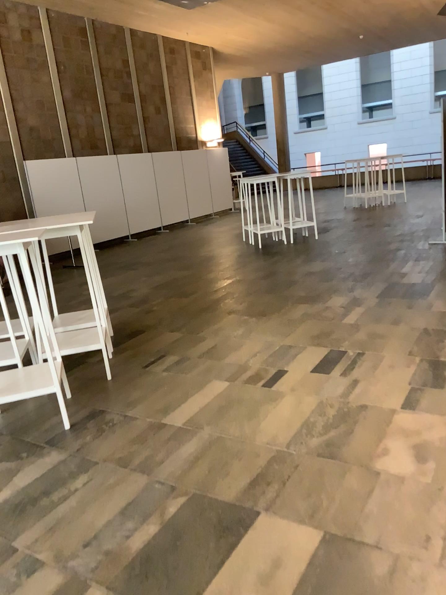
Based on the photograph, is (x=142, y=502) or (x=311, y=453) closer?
(x=142, y=502)

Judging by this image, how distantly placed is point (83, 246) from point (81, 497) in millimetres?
1931

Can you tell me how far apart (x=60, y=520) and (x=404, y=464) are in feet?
5.19

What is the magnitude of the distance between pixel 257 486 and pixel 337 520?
0.40m

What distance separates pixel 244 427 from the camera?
2.78 metres

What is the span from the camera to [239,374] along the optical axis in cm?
351

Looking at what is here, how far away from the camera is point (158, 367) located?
3783 mm

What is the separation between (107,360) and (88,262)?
0.77 meters

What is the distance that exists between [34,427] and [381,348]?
243cm

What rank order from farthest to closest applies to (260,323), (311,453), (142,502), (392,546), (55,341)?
(260,323) → (55,341) → (311,453) → (142,502) → (392,546)

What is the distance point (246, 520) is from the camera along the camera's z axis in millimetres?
2068

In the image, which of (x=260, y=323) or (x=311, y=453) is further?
(x=260, y=323)

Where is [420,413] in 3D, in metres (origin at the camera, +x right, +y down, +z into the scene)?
(1.08, 0.67, 2.69)

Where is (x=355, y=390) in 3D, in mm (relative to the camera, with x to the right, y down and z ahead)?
(826, 616, 3055)

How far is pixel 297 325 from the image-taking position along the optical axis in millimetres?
4355

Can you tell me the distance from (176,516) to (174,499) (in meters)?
0.11

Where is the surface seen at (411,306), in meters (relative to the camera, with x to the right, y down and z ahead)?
(1.69, 0.14, 4.40)

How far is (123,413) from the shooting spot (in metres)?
3.12

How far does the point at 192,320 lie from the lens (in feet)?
15.7

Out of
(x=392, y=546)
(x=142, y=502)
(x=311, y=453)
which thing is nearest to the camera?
(x=392, y=546)

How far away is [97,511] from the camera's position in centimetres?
222

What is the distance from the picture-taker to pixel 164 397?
10.8 ft
